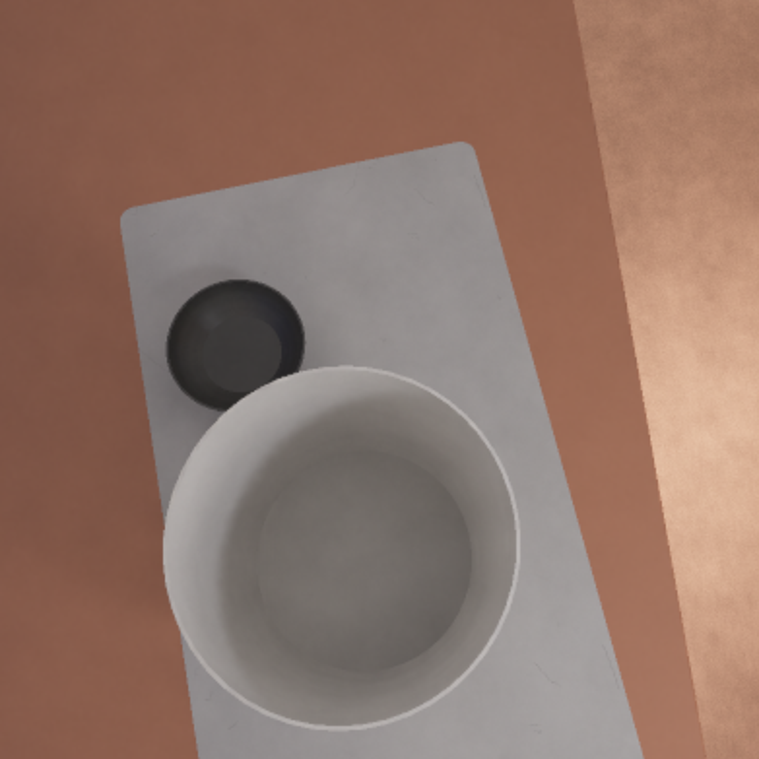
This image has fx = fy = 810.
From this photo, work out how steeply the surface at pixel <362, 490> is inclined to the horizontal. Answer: around 0 degrees
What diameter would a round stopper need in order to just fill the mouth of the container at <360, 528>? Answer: around 5.3 inches
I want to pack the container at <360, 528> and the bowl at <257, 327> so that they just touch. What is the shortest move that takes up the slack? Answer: around 1.7 inches
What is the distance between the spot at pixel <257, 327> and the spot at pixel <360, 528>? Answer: around 5.9 inches
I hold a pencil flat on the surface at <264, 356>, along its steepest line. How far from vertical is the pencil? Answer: around 90 degrees
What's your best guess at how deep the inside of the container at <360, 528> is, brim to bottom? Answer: around 7.6 inches
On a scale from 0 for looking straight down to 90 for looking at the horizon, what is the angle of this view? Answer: around 15 degrees
